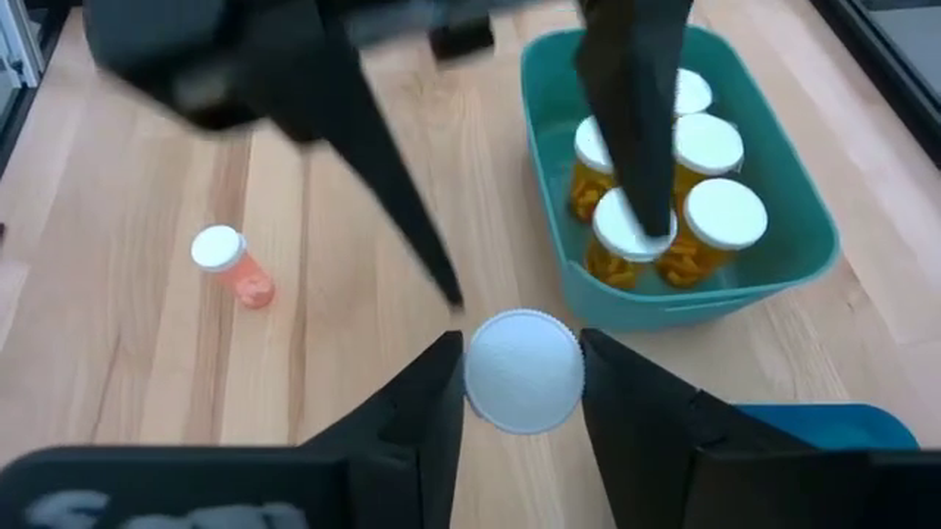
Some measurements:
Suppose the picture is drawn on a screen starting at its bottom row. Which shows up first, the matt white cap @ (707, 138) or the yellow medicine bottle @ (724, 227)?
the yellow medicine bottle
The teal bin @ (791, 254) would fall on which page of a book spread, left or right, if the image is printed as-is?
right
